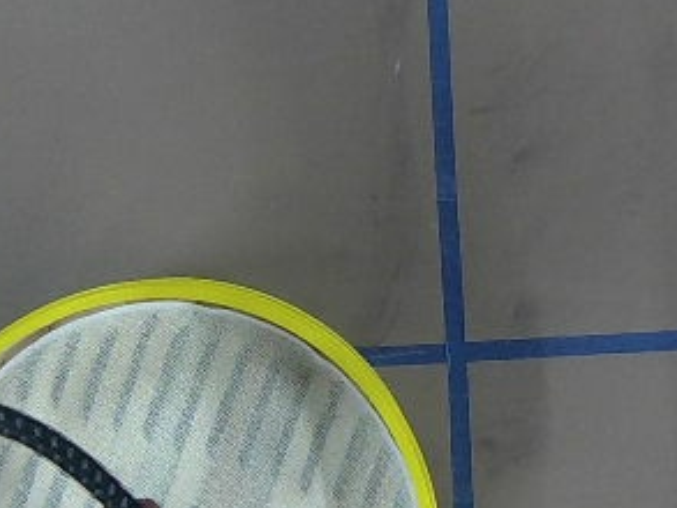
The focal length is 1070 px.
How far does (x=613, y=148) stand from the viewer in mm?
533

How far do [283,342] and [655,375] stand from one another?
0.658 feet

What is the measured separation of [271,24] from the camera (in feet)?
1.77

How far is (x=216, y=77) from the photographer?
53.8 centimetres

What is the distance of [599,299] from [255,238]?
174mm

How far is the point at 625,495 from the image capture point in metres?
0.53

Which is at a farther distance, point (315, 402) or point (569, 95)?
point (569, 95)

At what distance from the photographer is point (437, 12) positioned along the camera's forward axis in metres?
0.54

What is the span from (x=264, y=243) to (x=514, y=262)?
125 millimetres

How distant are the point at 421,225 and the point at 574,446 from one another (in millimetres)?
135

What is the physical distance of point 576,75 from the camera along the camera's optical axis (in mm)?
535

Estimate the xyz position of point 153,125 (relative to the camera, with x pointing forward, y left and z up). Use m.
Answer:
(0.537, 0.092, 0.063)

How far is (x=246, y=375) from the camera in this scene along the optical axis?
44.6cm

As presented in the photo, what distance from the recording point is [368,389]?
0.42 m

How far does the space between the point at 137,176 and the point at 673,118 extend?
268 millimetres

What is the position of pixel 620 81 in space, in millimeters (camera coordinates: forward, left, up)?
(534, -140, 85)

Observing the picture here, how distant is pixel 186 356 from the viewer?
0.45 m

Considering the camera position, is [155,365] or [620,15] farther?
[620,15]

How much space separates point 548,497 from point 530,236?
5.16 inches

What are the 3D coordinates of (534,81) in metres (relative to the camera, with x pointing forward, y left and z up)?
(0.535, -0.098, 0.085)
